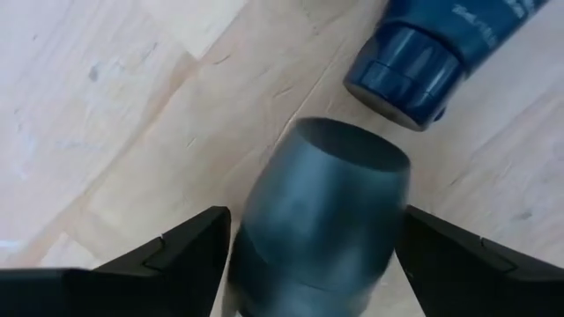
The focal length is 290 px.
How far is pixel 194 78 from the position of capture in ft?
0.322

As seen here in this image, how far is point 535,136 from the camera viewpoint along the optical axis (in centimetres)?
9.7

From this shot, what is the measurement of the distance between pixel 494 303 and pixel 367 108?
0.064 meters

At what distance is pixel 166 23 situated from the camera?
0.309ft

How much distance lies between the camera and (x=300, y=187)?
0.253 ft

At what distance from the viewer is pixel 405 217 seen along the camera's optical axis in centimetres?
9.3

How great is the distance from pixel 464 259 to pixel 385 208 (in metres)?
0.022

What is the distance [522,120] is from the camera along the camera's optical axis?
0.096m

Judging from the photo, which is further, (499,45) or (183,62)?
(183,62)

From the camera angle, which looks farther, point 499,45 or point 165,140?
point 165,140

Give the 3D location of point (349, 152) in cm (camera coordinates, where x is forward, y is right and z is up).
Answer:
(7.9, 1.8, 0.2)

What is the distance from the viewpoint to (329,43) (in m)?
0.093

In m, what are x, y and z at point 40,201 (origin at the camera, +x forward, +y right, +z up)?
(0.113, -0.098, -0.016)

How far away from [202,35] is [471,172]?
10.5 cm

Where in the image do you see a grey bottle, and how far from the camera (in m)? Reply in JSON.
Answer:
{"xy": [322, 216], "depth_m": 0.075}

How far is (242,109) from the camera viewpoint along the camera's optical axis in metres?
0.100

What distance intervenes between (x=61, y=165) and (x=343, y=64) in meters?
0.111

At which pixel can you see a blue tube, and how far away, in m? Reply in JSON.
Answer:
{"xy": [441, 44], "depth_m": 0.070}
